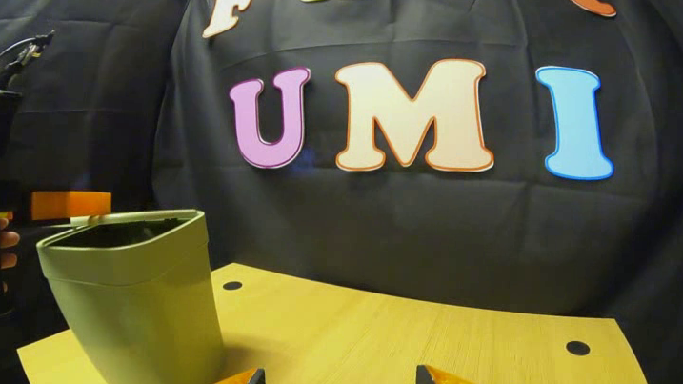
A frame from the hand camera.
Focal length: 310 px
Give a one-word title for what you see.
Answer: Letters
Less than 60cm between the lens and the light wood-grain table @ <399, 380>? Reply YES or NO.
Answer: YES
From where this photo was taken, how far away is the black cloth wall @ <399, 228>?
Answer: 71.2cm
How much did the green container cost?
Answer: Can't tell from the photo.
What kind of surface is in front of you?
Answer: It is a light wood-grain tabletop with dark round spots near its back corners.
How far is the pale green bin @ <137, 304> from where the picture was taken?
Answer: 24.2cm
